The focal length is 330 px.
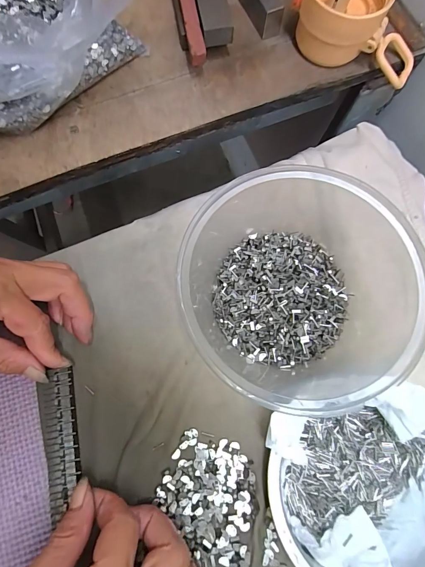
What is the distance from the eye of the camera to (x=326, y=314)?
243 mm

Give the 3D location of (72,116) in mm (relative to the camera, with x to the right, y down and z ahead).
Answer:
(-115, -137, 255)

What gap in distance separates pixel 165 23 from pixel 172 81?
6.5cm

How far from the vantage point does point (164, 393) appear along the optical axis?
23.8 centimetres

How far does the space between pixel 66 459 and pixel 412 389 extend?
0.741 ft

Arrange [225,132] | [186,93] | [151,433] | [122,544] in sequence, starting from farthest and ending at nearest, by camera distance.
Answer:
[225,132] > [186,93] > [151,433] > [122,544]

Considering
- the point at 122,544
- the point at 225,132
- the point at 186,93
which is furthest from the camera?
the point at 225,132

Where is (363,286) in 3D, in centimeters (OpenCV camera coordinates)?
(10.7, 0.2, 23.5)

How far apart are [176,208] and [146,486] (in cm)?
20.6

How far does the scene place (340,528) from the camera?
21.9 cm

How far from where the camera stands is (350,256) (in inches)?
9.40

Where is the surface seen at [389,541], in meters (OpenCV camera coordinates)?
(0.111, 0.161, 0.221)

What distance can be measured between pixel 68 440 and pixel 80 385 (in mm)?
34

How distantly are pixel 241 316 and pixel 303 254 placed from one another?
67mm

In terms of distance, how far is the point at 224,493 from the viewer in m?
0.224

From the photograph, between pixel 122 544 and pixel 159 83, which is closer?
pixel 122 544

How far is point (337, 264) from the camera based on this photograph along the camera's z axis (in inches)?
9.85

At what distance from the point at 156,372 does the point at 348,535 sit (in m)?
0.158

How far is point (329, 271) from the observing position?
0.251m

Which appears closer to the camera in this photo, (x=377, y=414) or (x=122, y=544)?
(x=122, y=544)

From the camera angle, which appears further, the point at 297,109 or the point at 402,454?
the point at 297,109

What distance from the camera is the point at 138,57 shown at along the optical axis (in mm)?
265

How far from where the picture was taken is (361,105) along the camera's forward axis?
307mm
